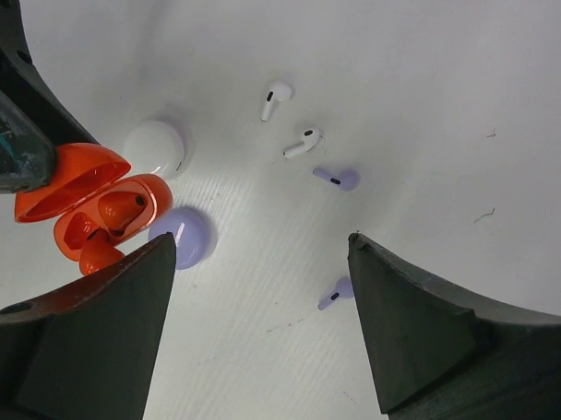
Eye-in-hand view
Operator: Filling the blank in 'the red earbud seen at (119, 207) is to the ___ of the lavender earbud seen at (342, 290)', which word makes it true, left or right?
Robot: Left.
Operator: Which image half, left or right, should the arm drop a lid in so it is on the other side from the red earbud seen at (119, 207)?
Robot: Right.
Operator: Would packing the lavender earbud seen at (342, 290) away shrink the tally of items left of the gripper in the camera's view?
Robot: No.
